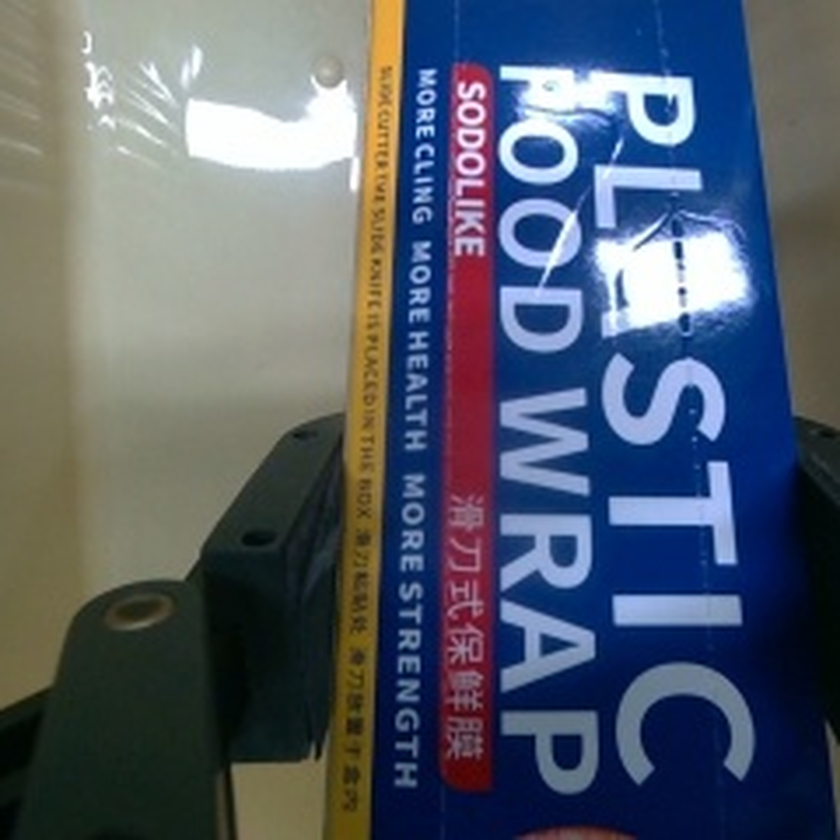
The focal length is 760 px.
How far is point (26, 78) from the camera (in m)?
0.184
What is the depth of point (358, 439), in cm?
8.6
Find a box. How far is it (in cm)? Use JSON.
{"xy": [579, 691], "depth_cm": 8.0}
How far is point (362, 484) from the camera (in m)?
0.085
